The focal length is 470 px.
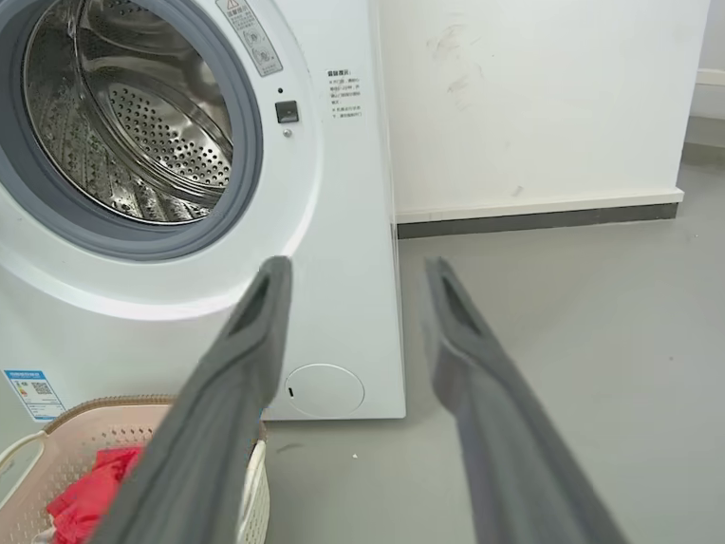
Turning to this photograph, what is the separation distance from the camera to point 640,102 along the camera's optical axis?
1.004m

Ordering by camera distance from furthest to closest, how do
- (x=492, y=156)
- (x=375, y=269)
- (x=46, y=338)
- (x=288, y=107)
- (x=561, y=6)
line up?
1. (x=492, y=156)
2. (x=561, y=6)
3. (x=46, y=338)
4. (x=375, y=269)
5. (x=288, y=107)

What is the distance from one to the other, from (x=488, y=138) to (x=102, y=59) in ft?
2.622

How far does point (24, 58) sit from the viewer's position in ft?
1.686

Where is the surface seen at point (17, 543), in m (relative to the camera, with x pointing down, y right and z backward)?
(0.308, -0.390, -0.521)

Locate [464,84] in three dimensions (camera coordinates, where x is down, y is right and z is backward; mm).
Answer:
(-409, 220, -1006)

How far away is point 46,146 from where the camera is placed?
0.594 metres

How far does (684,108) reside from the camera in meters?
1.004

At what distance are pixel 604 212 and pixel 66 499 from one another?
3.894 feet

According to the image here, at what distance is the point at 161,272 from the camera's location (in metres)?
0.601

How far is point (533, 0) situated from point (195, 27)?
75.3cm

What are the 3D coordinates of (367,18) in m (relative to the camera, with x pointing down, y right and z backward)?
(-0.226, 0.004, -0.406)

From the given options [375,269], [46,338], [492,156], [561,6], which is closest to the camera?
[375,269]

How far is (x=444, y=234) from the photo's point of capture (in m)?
1.211

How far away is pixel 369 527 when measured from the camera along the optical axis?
0.608 m

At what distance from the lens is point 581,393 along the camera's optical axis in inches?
29.47

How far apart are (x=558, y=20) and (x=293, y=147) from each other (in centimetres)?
73.5

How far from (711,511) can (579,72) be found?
81.6 centimetres

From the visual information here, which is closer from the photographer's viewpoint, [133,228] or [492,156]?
[133,228]

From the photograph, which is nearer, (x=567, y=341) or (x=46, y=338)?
(x=46, y=338)

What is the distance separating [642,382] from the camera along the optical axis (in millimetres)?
755

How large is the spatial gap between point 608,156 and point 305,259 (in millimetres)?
851

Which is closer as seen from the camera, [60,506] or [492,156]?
[60,506]
